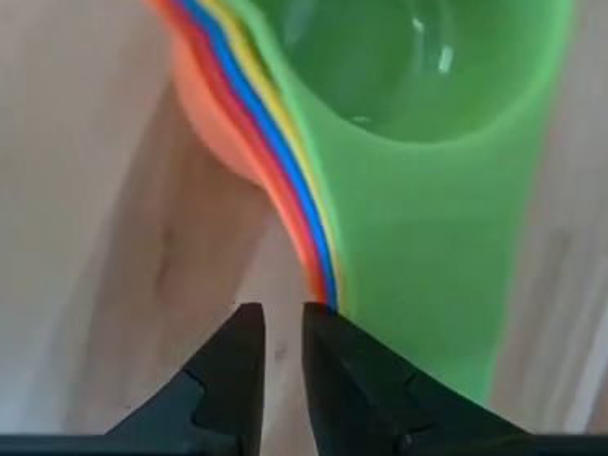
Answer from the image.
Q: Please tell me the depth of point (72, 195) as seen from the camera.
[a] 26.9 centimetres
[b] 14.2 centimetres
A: b
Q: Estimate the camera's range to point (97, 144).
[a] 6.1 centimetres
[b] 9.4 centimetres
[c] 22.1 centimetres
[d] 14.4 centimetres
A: d
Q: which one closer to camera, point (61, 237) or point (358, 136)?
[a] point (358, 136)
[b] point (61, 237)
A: a
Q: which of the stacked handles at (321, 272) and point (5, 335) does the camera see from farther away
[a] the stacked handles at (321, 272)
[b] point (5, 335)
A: b
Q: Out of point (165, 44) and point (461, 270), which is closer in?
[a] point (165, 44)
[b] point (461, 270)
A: b
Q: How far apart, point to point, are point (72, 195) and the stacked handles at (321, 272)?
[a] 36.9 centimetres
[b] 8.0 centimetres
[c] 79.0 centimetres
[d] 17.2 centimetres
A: b
